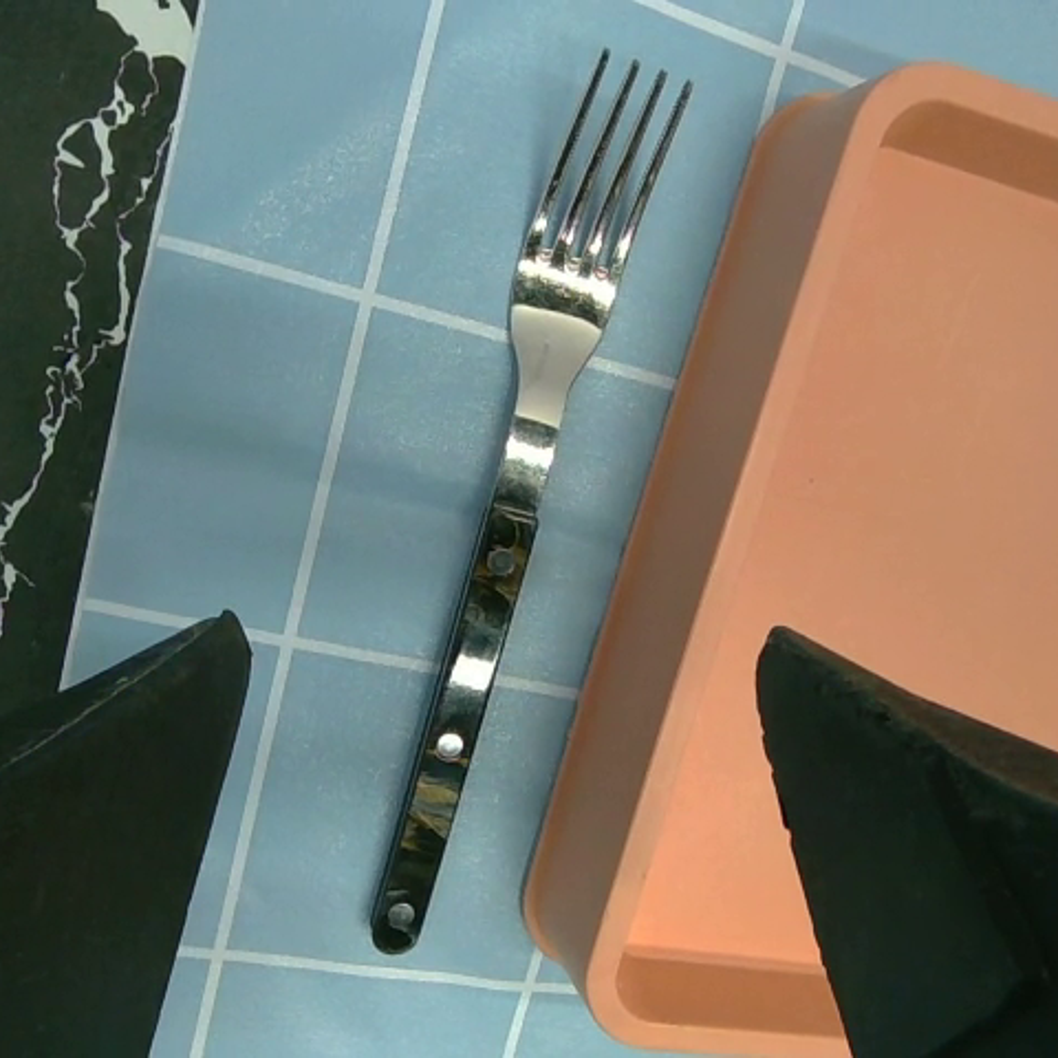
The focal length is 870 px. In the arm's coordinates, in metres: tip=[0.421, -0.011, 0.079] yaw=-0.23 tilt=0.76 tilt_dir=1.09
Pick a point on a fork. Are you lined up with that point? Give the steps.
Fork: pixel (563, 281)
Spot straight below the gripper: (445, 579)
Gap right in the image ≈ 0.027 m
Gap up in the image ≈ 0.070 m
Image right, in the arm's axes = (cos(yaw), sin(yaw)) = (cos(-0.23), sin(-0.23)) = (0.974, -0.228)
Image up, in the arm's axes = (-sin(yaw), cos(yaw)) = (0.228, 0.974)
Move = gap right · image right + gap up · image up = 0.027 · (0.974, -0.228) + 0.070 · (0.228, 0.974) = (0.042, 0.062) m
Goal = tip + move = (0.421, -0.011) + (0.042, 0.062) = (0.463, 0.051) m
Length of the move = √(0.042² + 0.062²) = 0.075 m
Lined up (within 0.02 m)? 0.075 ≥ 0.02, so no
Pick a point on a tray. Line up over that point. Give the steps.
Tray: pixel (946, 441)
Spot straight below the gripper: (445, 579)
Gap right in the image ≈ 0.123 m
Gap up in the image ≈ 0.033 m
Image right, in the arm's axes = (cos(yaw), sin(yaw)) = (cos(-0.23), sin(-0.23)) = (0.974, -0.228)
Image up, in the arm's axes = (-sin(yaw), cos(yaw)) = (0.228, 0.974)
Move = gap right · image right + gap up · image up = 0.123 · (0.974, -0.228) + 0.033 · (0.228, 0.974) = (0.127, 0.004) m
Goal = tip + move = (0.421, -0.011) + (0.127, 0.004) = (0.548, -0.007) m
Length of the move = √(0.127² + 0.004²) = 0.127 m
Already lined up (within 0.02 m)? 0.127 ≥ 0.02, so no
